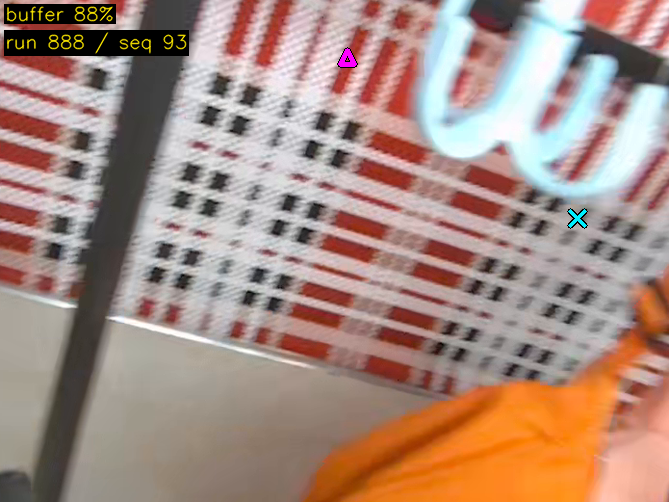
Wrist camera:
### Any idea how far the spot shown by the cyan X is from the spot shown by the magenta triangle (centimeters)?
Approximately 33.5 cm.

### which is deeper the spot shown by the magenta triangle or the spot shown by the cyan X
The spot shown by the cyan X.

